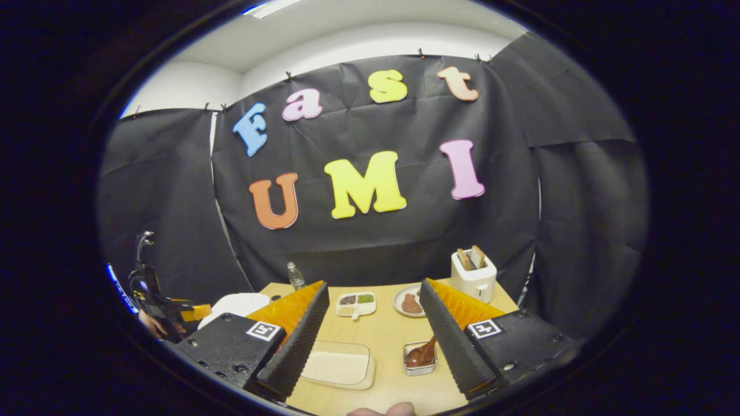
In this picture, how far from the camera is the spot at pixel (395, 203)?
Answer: About 86.0cm.
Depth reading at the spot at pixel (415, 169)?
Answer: About 83.5cm.
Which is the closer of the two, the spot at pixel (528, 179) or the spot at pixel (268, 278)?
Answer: The spot at pixel (528, 179).
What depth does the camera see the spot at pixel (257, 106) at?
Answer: About 81.4cm.
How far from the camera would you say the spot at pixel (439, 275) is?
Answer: About 85.8cm.
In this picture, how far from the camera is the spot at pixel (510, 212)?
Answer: About 76.5cm.
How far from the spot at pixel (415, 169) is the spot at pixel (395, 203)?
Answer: About 20.7cm.
